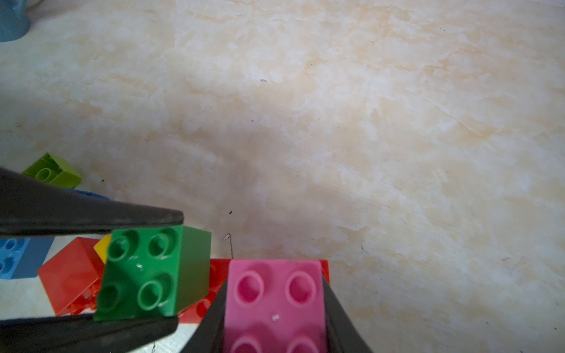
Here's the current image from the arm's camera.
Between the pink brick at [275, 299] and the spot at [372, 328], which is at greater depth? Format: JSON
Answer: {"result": "spot at [372, 328]"}
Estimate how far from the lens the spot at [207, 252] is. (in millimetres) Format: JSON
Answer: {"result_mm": 105}
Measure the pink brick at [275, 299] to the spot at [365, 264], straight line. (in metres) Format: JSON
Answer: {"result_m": 0.138}
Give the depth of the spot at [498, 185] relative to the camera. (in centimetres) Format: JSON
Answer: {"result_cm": 19.5}
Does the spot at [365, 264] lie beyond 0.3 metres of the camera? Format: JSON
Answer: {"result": false}
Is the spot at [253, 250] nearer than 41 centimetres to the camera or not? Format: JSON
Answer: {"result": true}
